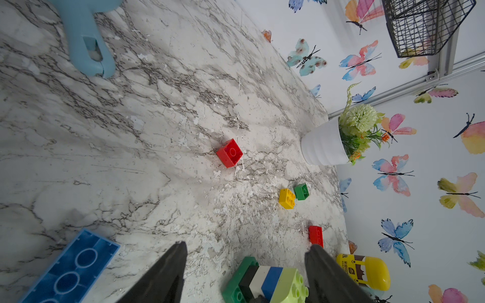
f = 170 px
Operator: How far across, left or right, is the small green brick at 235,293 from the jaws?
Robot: Left 0.5 inches
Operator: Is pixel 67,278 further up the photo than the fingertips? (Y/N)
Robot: N
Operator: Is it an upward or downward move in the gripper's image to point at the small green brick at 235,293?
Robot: Down
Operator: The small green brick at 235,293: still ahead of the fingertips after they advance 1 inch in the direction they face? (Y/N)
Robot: Y
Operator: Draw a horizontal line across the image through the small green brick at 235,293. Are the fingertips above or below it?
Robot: Above
